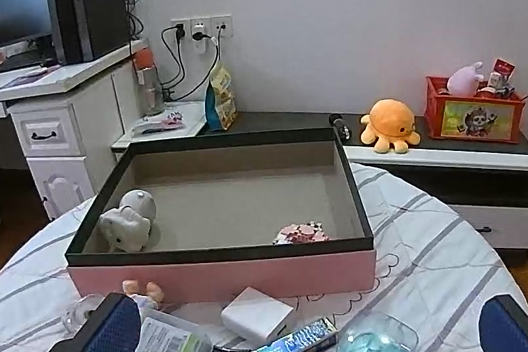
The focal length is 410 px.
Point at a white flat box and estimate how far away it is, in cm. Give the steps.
Location: (256, 314)
Opposite edges: (237, 335), (277, 300)
Apparent size = sqrt((277 - 237)^2 + (335 - 300)^2) = 53 px
Actual size ≈ 4.4 cm
Distance from the camera = focal length * actual size / apparent size = 410 * 4.4 / 53 = 34.0 cm
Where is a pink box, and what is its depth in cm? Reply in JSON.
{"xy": [221, 279], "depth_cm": 33.9}
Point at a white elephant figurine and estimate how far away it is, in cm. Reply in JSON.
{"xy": [126, 227], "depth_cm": 37.8}
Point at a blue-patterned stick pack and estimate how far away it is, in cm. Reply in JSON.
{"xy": [291, 347], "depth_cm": 29.5}
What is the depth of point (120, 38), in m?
1.35
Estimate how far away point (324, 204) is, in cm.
47.7
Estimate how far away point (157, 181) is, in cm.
52.9
